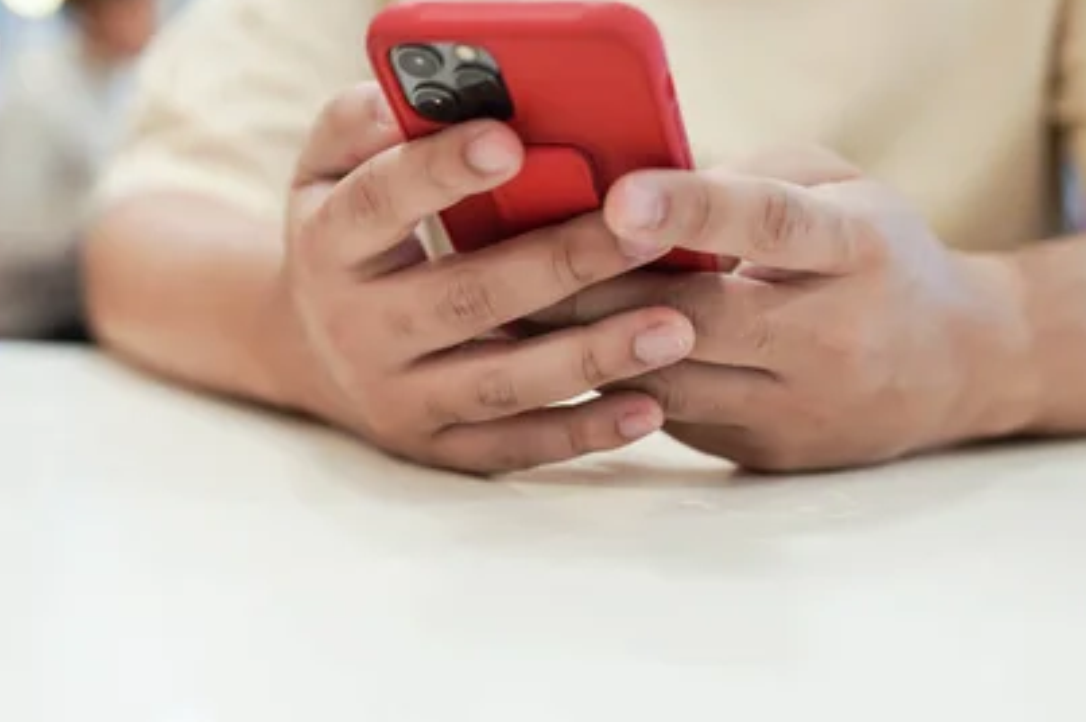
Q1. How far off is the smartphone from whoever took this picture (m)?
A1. Roughly 0.661 metres.

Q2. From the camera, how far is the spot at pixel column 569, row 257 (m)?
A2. Roughly 0.693 metres.

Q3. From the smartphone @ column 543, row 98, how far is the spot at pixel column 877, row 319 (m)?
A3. Roughly 0.138 metres.

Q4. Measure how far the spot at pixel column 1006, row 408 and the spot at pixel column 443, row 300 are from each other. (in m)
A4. Roughly 0.194 metres.

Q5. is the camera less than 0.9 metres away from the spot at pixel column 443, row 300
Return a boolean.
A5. True

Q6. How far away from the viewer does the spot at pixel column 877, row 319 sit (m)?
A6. Roughly 0.726 metres.

